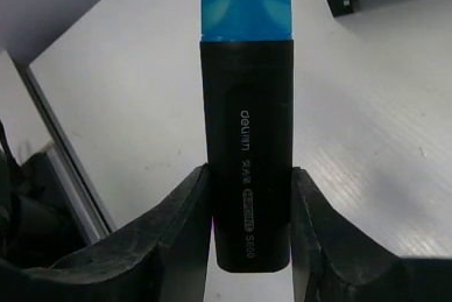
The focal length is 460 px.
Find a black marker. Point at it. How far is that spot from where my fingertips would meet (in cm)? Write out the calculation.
Where the fingertips would meet: pixel (250, 180), depth ≈ 14.9 cm
Black marker: pixel (247, 154), depth ≈ 13.6 cm
Ahead = object depth − fingertip depth = 13.6 − 14.9 = -1.3 cm
Right of the fingertips ≈ 0.0 cm
Down from the fingertips ≈ -0.9 cm
Distance = √(ahead² + right² + down²) = √((-1.3)² + 0.0² + (-0.9)²) = 1.6 cm
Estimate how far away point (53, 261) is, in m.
0.411
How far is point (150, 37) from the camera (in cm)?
52.0
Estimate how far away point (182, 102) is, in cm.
46.0
